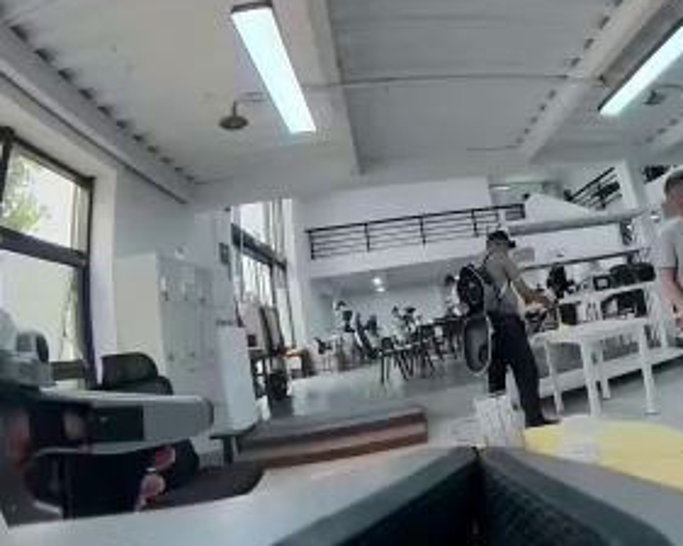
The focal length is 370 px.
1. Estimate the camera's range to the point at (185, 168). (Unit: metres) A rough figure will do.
About 4.0 m
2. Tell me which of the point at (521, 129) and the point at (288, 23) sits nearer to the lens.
The point at (288, 23)
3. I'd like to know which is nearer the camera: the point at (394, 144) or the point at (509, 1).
The point at (509, 1)
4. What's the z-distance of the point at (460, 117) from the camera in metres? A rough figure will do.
About 3.2 m
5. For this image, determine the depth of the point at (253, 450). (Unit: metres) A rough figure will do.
About 3.5 m
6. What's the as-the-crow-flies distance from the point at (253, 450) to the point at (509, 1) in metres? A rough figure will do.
About 4.2 m
